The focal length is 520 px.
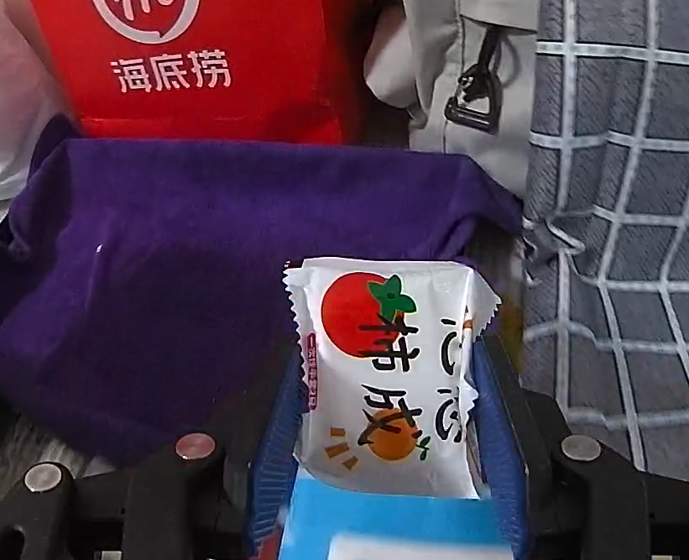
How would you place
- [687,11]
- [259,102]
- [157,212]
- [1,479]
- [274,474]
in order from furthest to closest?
[157,212] → [259,102] → [1,479] → [687,11] → [274,474]

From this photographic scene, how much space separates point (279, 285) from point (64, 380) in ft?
0.474

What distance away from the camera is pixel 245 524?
0.068 metres

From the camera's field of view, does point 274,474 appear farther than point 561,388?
No

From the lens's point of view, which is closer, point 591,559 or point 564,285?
point 591,559

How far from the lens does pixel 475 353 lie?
11.2 centimetres

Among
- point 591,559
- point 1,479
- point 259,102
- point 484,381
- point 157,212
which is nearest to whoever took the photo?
point 591,559

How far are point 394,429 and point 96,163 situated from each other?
350 mm

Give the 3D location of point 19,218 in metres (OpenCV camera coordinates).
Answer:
(-0.244, -0.038, 0.331)

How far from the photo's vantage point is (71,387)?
0.881 feet

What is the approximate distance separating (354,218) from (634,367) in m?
0.185

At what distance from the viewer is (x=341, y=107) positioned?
324 mm

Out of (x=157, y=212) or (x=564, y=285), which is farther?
(x=157, y=212)

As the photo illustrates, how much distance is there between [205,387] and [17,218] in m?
0.208

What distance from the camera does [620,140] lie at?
8.28 inches

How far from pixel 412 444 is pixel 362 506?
0.067 m

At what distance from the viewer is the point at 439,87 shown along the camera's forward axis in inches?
11.68

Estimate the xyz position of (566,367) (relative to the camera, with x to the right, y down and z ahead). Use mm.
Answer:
(97, 41, 212)

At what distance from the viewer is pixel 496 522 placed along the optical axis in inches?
6.06

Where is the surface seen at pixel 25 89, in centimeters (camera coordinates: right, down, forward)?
(-27.0, -14.7, 35.1)

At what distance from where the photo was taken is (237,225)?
0.337m

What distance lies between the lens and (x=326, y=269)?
0.125 meters

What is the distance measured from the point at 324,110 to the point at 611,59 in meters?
0.182
